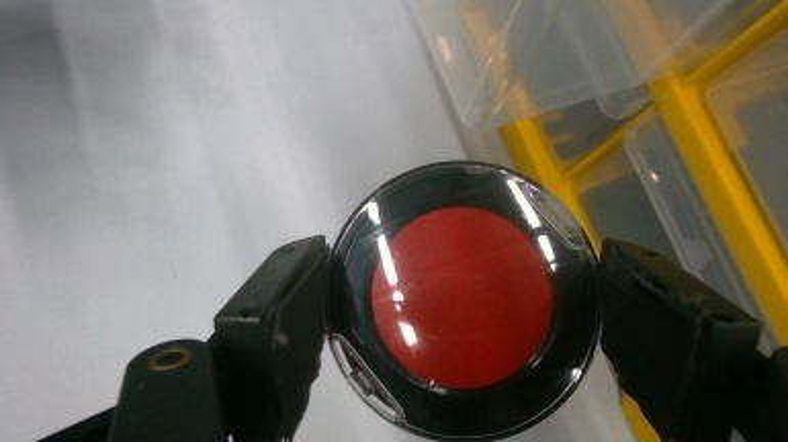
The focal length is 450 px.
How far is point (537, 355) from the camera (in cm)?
8.0
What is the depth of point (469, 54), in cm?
29.4
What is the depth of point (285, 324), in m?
0.07
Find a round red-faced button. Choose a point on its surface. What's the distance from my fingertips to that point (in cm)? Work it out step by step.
Where the fingertips would meet: pixel (452, 270), depth ≈ 11.2 cm
Round red-faced button: pixel (465, 301), depth ≈ 8.2 cm
Ahead = object depth − fingertip depth = 8.2 − 11.2 = -3.0 cm
Right of the fingertips ≈ 0.0 cm
Down from the fingertips ≈ 0.4 cm
Straight-line distance = √(ahead² + right² + down²) = √((-3.0)² + 0.0² + 0.4²) = 3.0 cm
